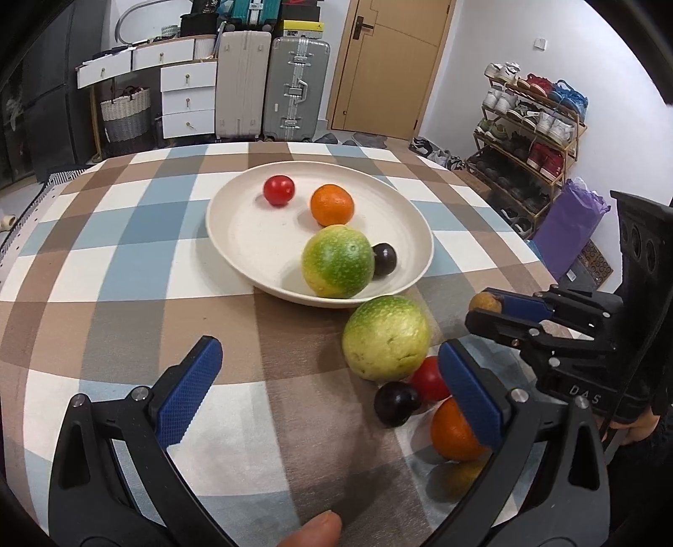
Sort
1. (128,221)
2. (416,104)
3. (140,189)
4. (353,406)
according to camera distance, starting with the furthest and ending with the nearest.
(416,104)
(140,189)
(128,221)
(353,406)

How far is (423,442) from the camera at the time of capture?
119 mm

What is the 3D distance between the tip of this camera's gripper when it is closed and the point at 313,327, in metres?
0.039

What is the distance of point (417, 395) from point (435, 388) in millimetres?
12

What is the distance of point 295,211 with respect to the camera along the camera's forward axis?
0.249 meters

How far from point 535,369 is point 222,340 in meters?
0.188

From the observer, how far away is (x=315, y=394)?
13.4 cm

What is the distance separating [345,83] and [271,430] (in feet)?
7.388

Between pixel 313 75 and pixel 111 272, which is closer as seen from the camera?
pixel 111 272

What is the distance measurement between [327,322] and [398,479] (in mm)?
113

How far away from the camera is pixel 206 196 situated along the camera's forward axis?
0.252 m

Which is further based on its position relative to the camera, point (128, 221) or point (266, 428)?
point (128, 221)

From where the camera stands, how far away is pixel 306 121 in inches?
56.69

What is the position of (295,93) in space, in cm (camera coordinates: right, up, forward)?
(-19.7, 100.5, 128.2)

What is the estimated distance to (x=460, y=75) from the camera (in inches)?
61.64

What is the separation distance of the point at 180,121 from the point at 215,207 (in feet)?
5.023

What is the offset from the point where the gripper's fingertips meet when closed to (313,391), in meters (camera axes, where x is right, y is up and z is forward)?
(-0.009, -0.038, 0.005)

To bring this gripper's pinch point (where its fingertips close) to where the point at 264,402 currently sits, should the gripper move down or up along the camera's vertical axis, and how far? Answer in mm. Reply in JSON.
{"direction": "down", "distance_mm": 42}

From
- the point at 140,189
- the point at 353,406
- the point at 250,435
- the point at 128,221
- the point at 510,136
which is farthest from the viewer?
the point at 510,136

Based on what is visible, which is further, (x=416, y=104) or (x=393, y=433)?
(x=416, y=104)

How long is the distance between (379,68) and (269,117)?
1.114m

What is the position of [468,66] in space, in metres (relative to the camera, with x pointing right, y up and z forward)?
(1.158, 1.643, 1.445)

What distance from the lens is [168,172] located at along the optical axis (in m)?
0.280

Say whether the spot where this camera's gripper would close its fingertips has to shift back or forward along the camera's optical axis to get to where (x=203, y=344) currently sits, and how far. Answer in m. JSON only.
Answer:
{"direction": "back", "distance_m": 0.036}

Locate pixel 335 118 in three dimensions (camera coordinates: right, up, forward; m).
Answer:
(0.052, 1.233, 1.965)

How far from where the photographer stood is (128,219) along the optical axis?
0.674 ft

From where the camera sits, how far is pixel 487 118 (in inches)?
52.27
